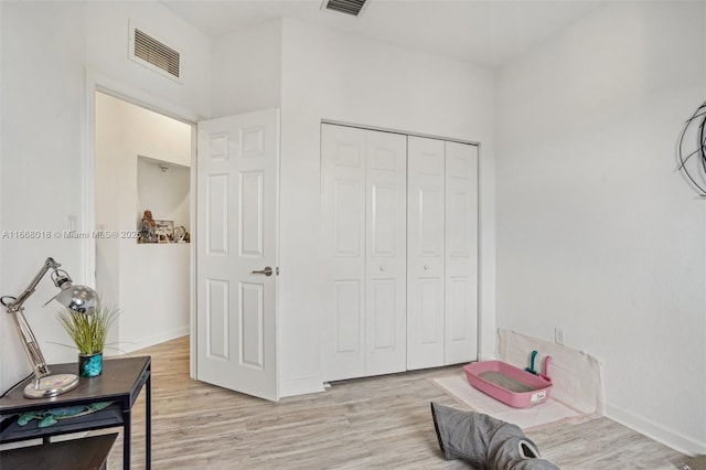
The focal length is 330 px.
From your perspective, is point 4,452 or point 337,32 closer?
point 4,452

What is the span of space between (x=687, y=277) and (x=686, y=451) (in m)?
0.96

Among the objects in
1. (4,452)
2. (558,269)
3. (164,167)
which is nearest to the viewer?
(4,452)

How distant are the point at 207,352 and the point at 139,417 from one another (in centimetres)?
58

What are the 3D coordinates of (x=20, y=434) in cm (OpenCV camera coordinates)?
(-120, 72, 118)

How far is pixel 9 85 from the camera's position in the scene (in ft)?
4.74

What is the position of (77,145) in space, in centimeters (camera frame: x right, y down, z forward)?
(-149, -49, 177)

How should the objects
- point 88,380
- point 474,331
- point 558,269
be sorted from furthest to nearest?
point 474,331 > point 558,269 > point 88,380

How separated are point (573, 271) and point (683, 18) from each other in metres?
1.64

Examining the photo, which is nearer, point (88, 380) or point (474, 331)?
point (88, 380)

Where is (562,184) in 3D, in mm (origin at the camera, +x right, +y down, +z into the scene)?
(1626, -390, 2543)

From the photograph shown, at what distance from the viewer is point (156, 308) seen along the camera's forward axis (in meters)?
3.64

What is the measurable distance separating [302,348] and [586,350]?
2.06m

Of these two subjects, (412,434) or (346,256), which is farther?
(346,256)

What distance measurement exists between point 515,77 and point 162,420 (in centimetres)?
384

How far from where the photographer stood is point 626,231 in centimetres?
214

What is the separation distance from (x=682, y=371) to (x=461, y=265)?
157 cm

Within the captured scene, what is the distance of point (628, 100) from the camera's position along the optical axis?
214 cm

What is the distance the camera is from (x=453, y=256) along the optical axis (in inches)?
121

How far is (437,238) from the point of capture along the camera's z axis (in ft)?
9.83

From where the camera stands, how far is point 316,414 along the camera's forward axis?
2168mm

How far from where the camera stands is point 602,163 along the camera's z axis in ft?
7.46

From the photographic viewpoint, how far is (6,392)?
131 cm
